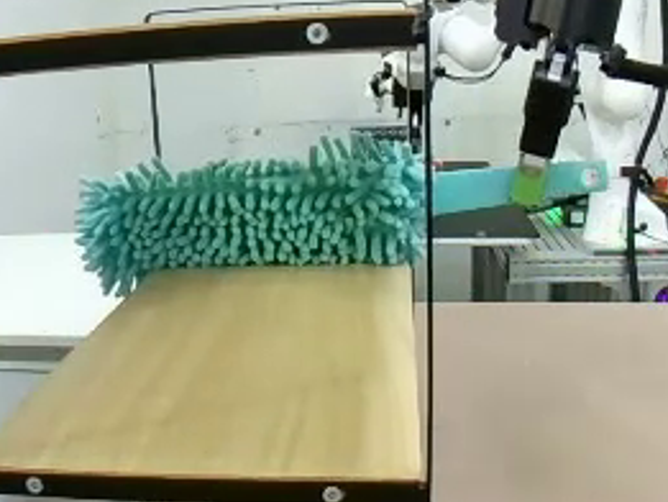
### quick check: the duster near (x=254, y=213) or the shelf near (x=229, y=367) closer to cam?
the shelf

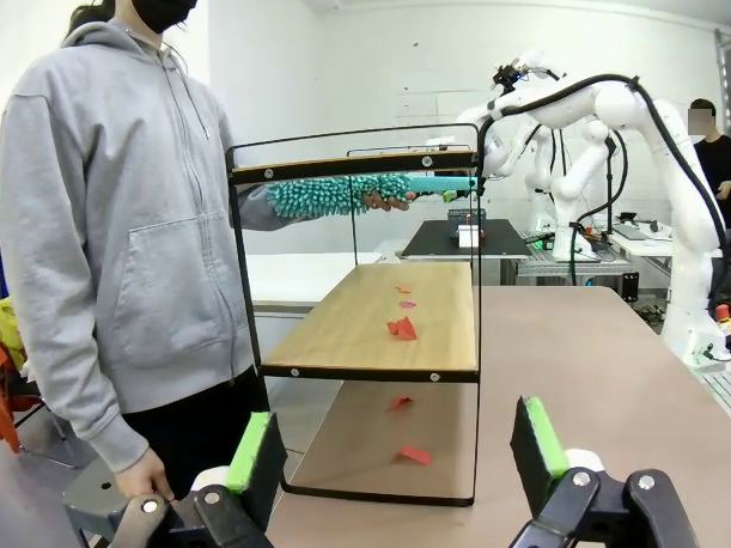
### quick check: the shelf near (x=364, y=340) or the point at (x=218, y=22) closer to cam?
the shelf near (x=364, y=340)

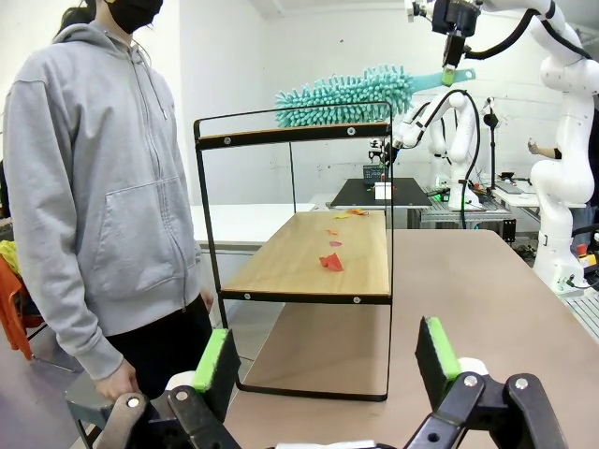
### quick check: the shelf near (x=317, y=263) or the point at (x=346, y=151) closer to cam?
the shelf near (x=317, y=263)

